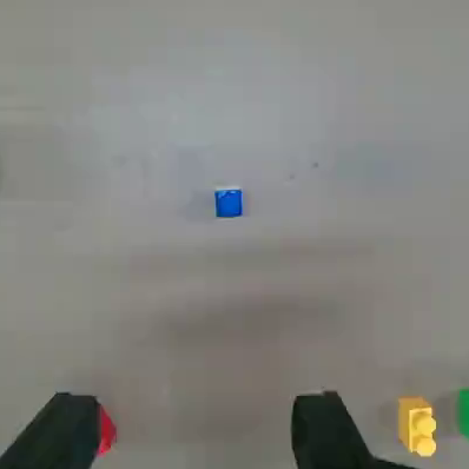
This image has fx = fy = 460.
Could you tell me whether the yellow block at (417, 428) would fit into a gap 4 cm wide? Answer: no
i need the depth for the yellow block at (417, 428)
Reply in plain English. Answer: Looking through the camera, the yellow block at (417, 428) is about 59.5 cm away.
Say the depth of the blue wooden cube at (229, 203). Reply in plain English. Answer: From the lens, the blue wooden cube at (229, 203) is about 53.2 cm away.
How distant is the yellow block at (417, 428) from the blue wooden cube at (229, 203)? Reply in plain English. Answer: In the real scene, the blue wooden cube at (229, 203) and the yellow block at (417, 428) are separated by 38.5 cm, point to point.
